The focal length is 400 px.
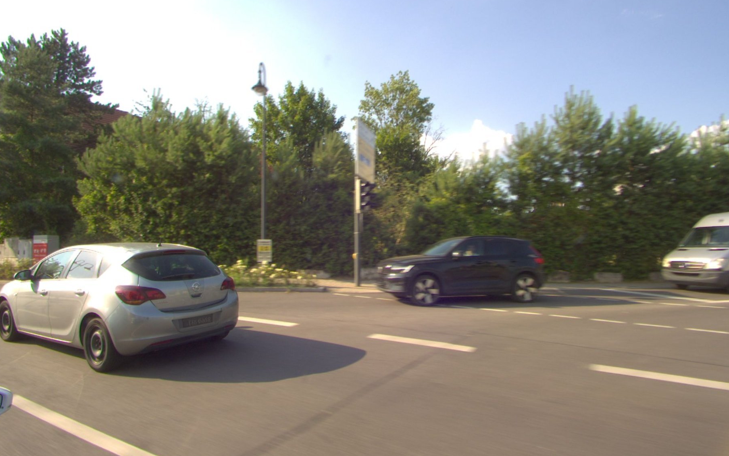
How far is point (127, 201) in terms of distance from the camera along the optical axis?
16.5 meters

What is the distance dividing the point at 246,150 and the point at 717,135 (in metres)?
20.7

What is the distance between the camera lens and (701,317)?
26.1 feet

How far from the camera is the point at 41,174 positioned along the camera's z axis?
21.5m

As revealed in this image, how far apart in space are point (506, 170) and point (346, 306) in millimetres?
9794

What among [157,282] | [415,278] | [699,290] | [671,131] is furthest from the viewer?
[671,131]

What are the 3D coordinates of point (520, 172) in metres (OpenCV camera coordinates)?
(5.95, -2.03, 15.21)

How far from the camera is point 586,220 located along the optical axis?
50.8ft

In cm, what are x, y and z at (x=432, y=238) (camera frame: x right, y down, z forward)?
(255, 39, 1485)

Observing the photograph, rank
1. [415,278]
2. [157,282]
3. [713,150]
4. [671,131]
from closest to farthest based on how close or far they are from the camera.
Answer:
[157,282], [415,278], [671,131], [713,150]

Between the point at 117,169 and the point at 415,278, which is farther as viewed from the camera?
the point at 117,169

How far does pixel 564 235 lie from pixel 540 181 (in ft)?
7.26

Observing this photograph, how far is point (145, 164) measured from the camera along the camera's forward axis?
601 inches

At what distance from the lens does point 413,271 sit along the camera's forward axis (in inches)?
356

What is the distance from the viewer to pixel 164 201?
15723mm

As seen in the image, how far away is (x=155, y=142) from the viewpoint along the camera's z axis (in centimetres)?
1564

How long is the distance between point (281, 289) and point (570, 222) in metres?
11.3

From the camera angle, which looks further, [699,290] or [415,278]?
[699,290]

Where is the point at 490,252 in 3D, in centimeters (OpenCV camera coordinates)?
(349, 65, 1092)

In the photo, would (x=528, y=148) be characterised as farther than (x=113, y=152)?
No

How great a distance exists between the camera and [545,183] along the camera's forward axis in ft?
51.2

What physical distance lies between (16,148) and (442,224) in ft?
74.8

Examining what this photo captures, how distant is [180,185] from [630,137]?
58.6 feet
